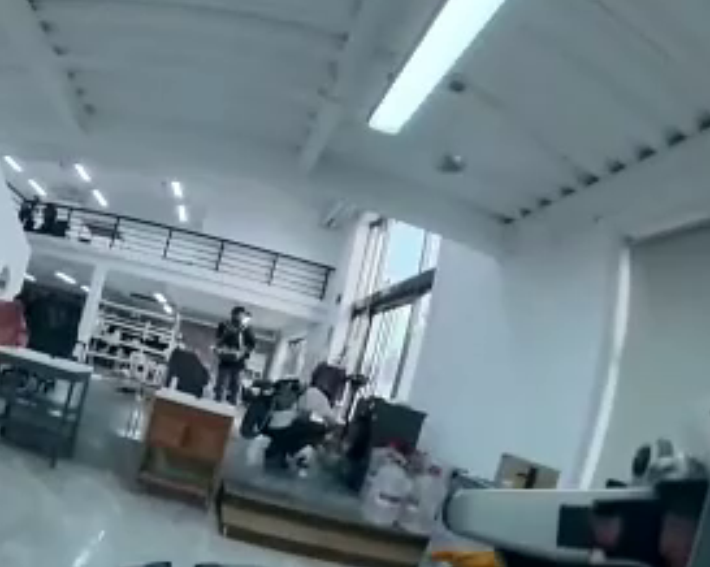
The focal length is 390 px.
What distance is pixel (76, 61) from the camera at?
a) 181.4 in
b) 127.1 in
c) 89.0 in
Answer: c
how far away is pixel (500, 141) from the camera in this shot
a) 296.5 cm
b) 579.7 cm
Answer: a
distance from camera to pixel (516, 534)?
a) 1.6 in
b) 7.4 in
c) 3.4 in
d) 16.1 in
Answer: b
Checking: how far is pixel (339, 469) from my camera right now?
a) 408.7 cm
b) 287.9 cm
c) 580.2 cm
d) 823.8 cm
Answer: a
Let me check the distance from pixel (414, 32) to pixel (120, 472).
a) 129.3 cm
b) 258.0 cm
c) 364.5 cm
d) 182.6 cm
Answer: c
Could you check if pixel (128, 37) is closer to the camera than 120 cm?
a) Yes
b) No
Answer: b
